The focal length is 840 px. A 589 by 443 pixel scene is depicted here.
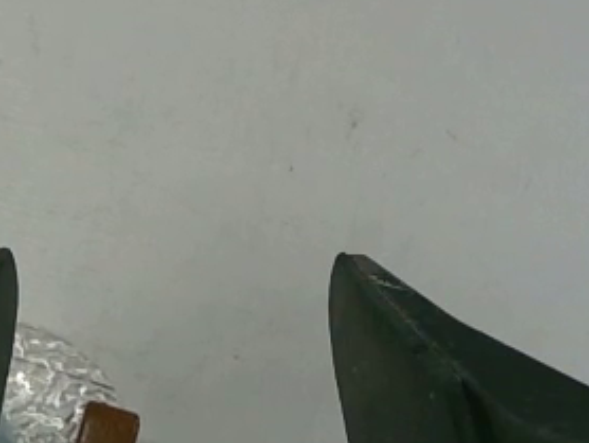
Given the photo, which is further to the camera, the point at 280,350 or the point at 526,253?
the point at 526,253

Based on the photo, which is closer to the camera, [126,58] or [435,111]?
[126,58]

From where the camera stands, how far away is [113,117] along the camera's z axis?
39.5 centimetres

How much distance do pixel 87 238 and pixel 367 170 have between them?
0.473 feet

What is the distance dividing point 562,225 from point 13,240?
0.902 ft

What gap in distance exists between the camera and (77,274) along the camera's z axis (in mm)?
365

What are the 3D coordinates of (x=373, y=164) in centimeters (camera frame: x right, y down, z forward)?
(3.9, -2.9, 42.8)

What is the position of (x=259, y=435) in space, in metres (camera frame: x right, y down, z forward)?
(-0.016, 0.091, 0.366)

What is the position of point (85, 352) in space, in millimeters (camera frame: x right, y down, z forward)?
(-90, 56, 355)

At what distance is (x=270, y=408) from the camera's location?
0.371 m

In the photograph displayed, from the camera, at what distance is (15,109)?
382 millimetres

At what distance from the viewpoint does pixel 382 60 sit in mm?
452

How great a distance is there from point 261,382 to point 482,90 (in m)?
0.204

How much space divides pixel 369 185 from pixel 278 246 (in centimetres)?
6.0

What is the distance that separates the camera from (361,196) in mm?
420

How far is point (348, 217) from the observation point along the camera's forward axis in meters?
0.414

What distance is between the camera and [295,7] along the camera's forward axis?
44.8 cm

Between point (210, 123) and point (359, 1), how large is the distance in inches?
4.66

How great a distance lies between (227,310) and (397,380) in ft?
0.904

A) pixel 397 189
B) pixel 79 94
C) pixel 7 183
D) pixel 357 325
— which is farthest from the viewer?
pixel 397 189

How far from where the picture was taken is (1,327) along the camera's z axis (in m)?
0.133

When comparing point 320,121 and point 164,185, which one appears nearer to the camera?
point 164,185

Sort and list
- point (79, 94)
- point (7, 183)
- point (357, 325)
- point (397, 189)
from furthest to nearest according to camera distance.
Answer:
point (397, 189) > point (79, 94) > point (7, 183) > point (357, 325)
